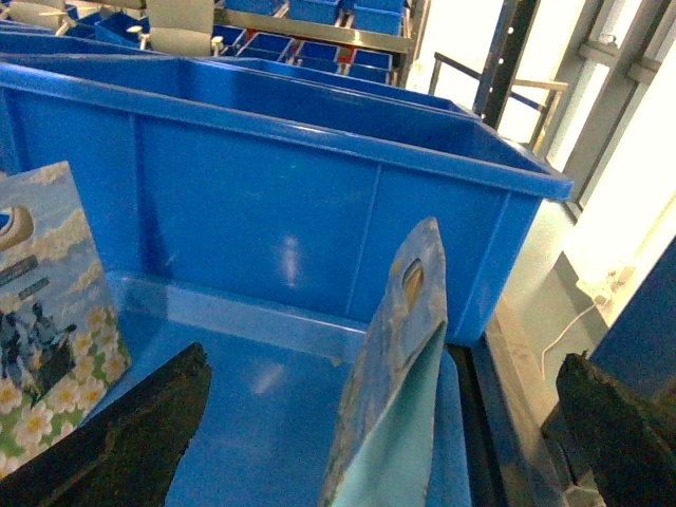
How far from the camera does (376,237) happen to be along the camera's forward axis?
1.116ft

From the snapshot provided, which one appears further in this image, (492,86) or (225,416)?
(492,86)

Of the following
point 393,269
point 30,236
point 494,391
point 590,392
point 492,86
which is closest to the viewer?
point 590,392

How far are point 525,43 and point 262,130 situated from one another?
600 millimetres

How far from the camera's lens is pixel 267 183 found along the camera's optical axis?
0.328 metres

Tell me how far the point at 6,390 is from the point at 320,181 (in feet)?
0.742

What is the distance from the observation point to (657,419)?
7.6cm

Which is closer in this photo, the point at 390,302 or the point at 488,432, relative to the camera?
the point at 390,302

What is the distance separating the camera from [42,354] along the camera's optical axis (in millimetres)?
228

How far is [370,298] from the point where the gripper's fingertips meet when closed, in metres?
0.265

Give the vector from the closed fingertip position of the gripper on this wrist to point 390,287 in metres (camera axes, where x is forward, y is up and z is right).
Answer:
(0.172, 0.006, 0.018)

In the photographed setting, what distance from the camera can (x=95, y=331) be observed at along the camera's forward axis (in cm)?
26.8

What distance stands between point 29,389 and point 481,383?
0.312 meters

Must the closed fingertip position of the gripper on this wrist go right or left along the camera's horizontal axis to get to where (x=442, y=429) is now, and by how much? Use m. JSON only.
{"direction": "right", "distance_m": 0.055}

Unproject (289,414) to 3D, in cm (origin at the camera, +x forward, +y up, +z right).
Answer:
(30.5, -11.1, -4.2)

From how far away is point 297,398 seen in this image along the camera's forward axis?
0.319 meters

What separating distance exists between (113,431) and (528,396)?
32.5 cm

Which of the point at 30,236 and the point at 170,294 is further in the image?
the point at 170,294

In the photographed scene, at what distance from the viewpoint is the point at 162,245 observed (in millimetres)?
368

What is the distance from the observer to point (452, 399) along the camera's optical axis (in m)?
0.308

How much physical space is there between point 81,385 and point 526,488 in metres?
0.281

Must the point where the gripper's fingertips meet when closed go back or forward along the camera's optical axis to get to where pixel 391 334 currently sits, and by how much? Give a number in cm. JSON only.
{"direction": "forward", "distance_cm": 12.8}

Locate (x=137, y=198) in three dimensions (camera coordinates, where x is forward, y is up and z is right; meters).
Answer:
(0.344, 0.053, -0.173)

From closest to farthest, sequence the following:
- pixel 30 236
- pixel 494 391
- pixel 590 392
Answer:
pixel 590 392 → pixel 30 236 → pixel 494 391

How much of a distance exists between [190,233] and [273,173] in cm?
9.5

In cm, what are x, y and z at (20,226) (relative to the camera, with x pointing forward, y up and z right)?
(21.3, 1.8, -16.7)

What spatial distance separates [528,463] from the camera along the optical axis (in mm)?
269
